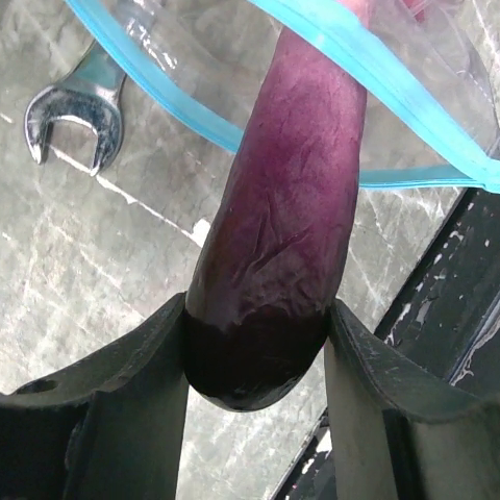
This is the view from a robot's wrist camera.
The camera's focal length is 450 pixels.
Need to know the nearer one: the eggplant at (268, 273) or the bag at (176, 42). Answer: The eggplant is nearer.
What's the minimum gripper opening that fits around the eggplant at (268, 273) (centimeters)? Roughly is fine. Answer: 4 cm, roughly.
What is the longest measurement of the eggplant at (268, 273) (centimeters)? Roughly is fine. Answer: My estimate is 10 cm.
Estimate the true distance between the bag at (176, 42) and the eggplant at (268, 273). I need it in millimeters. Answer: Estimated: 169 mm.
